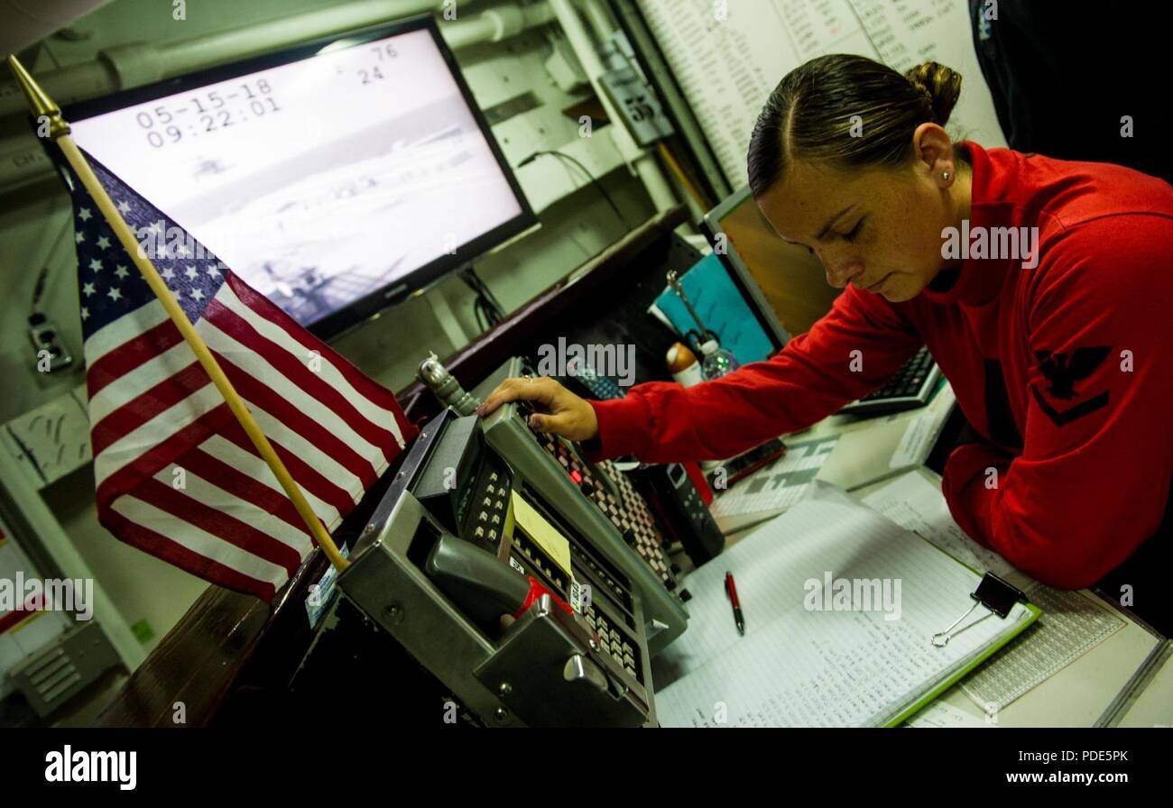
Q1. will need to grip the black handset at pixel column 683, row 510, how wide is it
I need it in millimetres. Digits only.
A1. 52

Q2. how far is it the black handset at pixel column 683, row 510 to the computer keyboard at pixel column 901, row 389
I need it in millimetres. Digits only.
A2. 395

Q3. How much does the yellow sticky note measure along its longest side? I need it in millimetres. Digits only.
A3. 89

